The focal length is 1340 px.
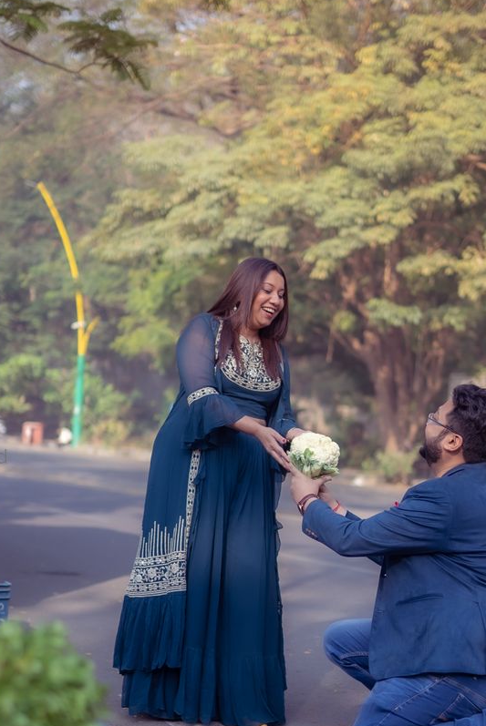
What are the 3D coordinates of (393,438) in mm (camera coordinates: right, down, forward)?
(3471, 1747, 30730)

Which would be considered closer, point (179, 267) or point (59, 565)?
point (59, 565)

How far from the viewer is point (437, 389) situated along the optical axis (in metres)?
31.2

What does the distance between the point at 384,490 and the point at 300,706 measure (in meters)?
21.4

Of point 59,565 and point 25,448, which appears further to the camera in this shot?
point 25,448

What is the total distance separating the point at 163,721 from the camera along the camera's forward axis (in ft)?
21.1

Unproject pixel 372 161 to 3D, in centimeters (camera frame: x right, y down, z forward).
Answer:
(243, -377, 2534)

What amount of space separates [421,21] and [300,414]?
19047 mm

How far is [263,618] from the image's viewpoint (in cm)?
645

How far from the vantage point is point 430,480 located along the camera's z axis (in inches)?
219

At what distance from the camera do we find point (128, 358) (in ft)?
189

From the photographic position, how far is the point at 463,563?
5.51m

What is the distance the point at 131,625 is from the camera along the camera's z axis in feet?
21.2

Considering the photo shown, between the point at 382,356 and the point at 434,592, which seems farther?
the point at 382,356

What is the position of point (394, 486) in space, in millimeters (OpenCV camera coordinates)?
(3360, 2752, 29506)

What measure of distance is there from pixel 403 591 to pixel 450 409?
0.79 m

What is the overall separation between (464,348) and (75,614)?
74.1 ft

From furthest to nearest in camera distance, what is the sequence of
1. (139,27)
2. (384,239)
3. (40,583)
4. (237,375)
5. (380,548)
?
(139,27), (384,239), (40,583), (237,375), (380,548)

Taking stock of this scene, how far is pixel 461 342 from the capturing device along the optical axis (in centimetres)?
3124

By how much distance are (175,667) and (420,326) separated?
76.8 feet

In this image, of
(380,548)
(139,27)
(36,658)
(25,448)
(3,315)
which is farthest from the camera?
(3,315)

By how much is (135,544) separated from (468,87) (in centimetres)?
1338

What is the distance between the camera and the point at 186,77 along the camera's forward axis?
105ft
